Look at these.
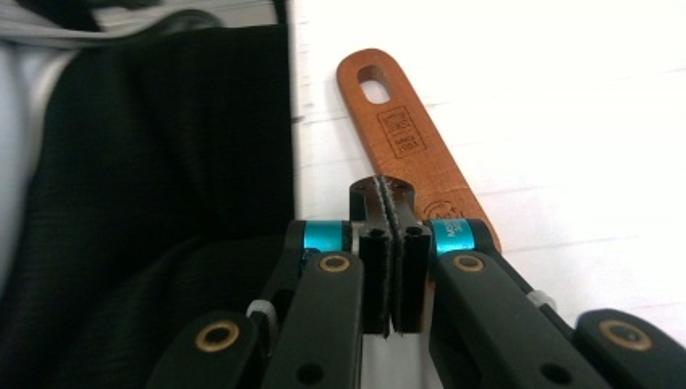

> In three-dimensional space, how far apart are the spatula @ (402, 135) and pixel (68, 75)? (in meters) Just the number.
0.254
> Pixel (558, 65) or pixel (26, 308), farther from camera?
pixel (26, 308)
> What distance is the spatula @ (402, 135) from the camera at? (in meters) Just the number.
0.125
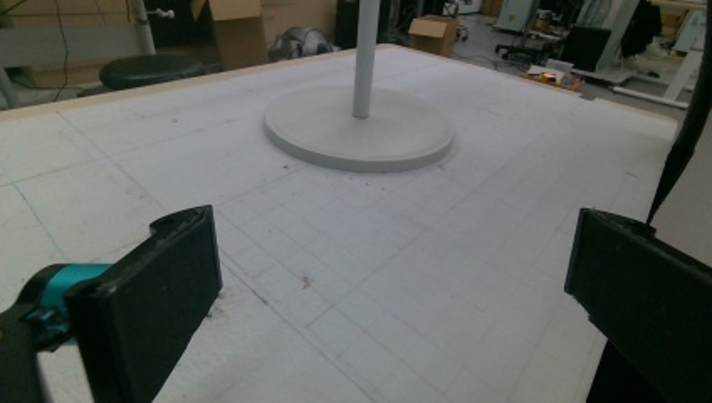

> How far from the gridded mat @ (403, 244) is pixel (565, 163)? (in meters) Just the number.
0.233
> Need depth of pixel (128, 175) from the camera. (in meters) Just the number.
0.296
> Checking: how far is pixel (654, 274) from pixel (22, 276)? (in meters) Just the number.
0.282
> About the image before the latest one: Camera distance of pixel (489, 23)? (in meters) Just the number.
0.151
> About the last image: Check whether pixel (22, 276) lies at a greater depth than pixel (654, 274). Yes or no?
Yes.
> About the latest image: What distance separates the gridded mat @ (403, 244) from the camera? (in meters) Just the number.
0.254
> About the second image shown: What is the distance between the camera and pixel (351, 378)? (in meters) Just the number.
0.172
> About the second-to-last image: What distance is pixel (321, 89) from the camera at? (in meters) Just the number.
0.143
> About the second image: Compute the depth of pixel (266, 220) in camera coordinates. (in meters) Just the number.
0.264
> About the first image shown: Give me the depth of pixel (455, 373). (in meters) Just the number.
0.064
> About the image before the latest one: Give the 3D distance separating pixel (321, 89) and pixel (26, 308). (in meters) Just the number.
0.179
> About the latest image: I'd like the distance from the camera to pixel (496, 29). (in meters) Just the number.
3.986
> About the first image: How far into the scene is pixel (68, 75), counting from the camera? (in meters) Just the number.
0.246
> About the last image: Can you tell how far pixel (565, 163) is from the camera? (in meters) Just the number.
0.378
